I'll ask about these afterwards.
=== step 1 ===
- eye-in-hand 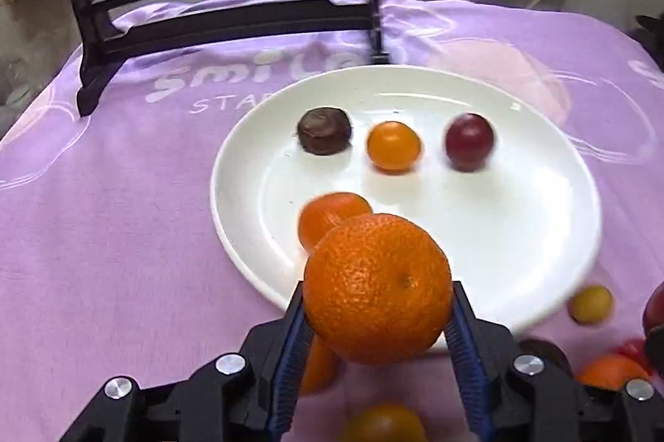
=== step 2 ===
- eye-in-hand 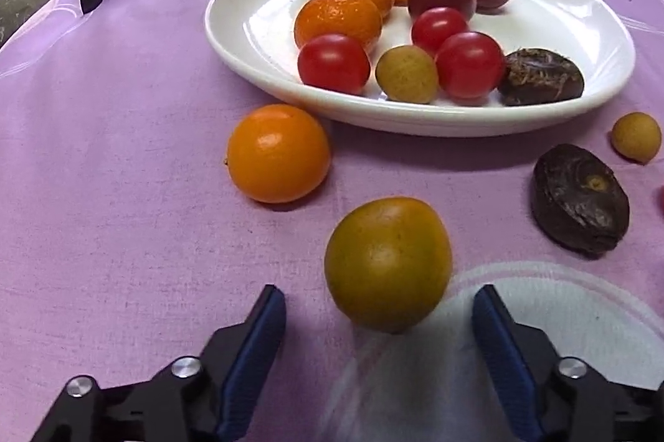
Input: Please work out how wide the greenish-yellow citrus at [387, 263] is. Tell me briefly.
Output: About 3.8 cm, judging by the image.
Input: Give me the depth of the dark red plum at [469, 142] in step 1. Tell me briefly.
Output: Roughly 25.7 cm from the viewpoint.
